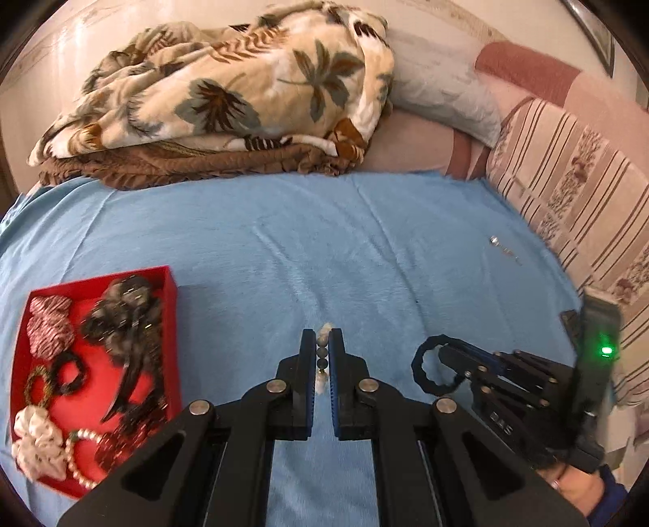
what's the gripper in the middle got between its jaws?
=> it has a beaded band with pale and grey beads between its jaws.
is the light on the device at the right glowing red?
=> no, it's glowing green.
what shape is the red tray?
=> it's rectangular.
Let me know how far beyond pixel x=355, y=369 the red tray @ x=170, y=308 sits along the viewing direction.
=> 117mm
